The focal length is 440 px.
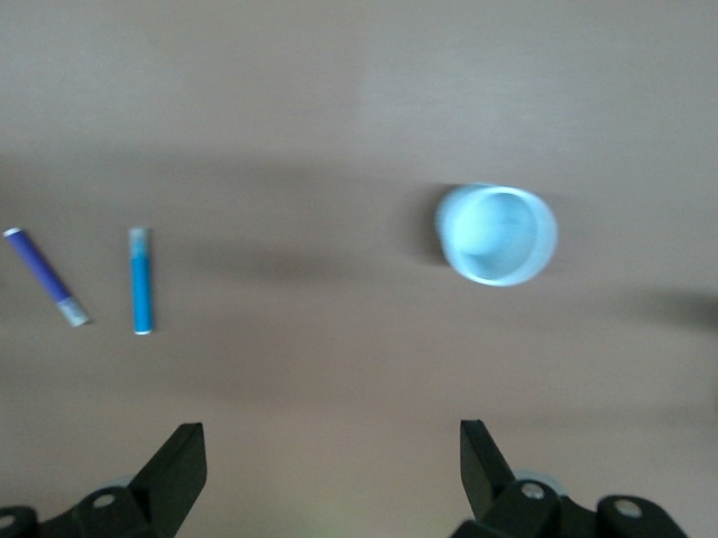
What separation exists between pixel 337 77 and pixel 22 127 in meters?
0.346

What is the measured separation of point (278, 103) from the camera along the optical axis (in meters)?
0.448

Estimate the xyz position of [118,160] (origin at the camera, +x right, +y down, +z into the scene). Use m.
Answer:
(-0.267, -0.121, 0.473)

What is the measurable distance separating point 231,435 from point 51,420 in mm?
247

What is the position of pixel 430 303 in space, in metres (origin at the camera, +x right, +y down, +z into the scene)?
(0.080, 0.038, 0.505)

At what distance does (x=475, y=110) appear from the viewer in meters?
0.442

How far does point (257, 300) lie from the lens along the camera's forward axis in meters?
0.514

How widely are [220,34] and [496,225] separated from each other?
34.5cm

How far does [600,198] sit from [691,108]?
118mm

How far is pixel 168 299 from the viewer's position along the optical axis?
51.9cm

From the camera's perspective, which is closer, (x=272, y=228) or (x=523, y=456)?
(x=272, y=228)

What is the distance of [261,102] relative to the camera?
449 millimetres

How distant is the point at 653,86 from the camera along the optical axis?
0.428m

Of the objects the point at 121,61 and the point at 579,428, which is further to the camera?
the point at 579,428

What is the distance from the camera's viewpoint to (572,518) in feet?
0.328

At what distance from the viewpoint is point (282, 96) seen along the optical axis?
1.464 ft

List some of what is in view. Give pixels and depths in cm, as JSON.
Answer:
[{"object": "blue cup", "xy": [498, 235], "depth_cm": 46.8}, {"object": "blue marker", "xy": [141, 281], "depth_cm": 50.3}]

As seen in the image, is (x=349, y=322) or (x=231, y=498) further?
(x=231, y=498)
